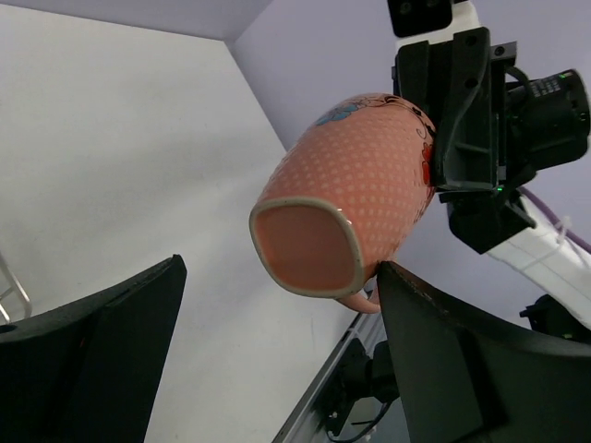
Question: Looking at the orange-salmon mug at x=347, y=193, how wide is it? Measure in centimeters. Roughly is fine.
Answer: 6 cm

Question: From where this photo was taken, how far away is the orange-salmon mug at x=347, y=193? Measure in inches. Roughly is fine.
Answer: 5 in

